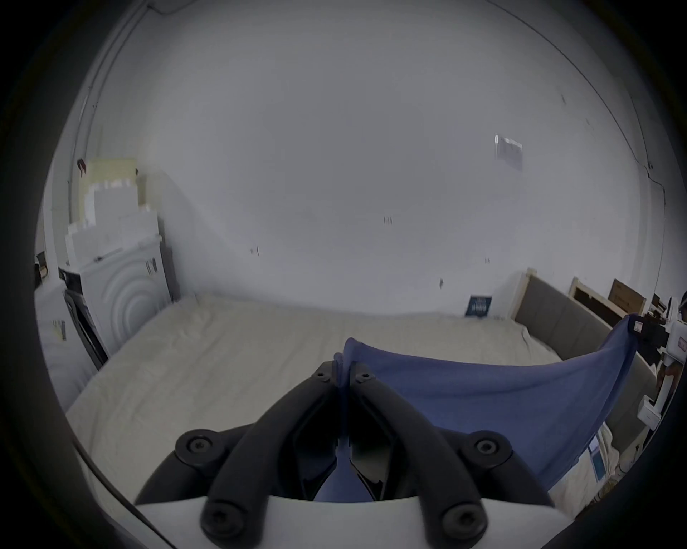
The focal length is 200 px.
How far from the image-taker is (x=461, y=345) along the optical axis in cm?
77.5

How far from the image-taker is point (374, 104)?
0.697 m

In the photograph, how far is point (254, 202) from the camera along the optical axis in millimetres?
874

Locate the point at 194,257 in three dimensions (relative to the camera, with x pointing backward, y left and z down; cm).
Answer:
(-98.3, 88.0, -10.4)

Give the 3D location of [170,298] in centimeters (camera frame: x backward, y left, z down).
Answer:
(-95.4, 107.8, 14.9)

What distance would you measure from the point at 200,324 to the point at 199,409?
17.40 inches

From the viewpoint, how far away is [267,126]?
735 mm

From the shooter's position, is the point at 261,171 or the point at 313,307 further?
the point at 313,307

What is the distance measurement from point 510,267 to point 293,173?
130.8 cm

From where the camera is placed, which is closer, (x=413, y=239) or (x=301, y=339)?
(x=301, y=339)

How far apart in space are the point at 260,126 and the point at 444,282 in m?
1.220

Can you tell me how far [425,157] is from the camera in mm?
784

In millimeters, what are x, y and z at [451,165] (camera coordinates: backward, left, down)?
(-789, -511, -523)

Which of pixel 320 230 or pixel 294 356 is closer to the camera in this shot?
pixel 294 356

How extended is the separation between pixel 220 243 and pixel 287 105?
30.47 inches

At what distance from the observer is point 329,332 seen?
83.4 centimetres

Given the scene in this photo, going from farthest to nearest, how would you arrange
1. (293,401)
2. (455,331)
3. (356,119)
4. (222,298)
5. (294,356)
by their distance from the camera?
(222,298), (455,331), (356,119), (294,356), (293,401)

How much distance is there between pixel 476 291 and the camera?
101.3cm

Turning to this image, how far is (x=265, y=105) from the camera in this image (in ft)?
2.268

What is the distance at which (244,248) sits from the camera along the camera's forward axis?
3.142 feet

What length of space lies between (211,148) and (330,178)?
26.20 inches

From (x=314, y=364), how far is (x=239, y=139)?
41.50 inches

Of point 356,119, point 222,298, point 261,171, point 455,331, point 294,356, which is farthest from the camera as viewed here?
point 222,298
